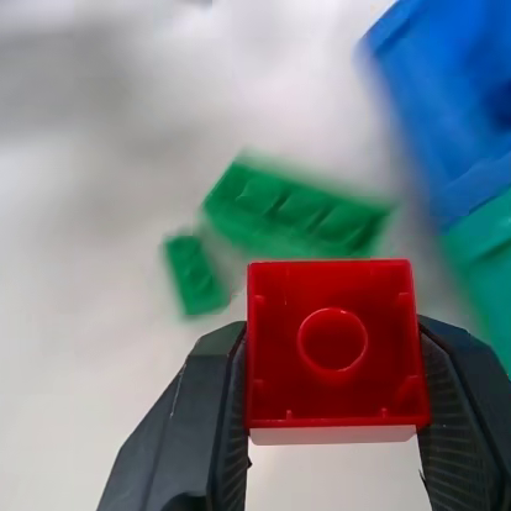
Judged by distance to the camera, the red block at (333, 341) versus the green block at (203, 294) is closer.
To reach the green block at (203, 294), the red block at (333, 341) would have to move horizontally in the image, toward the left.
